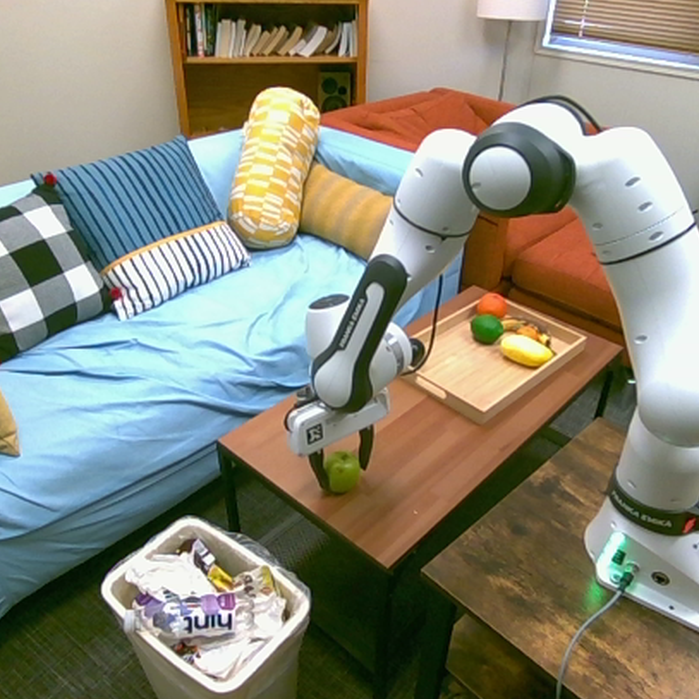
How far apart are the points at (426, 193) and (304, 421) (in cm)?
43.7
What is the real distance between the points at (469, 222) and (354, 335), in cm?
21.5
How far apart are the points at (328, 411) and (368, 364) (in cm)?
21.2
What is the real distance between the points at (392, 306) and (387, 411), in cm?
35.5
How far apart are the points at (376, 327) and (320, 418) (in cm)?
26.7
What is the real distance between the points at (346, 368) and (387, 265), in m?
0.162
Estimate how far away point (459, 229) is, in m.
0.882
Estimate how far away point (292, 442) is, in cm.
113.3
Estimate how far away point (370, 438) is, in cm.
123.2
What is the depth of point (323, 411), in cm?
113.5
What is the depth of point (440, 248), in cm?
89.2
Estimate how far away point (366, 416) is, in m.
1.198
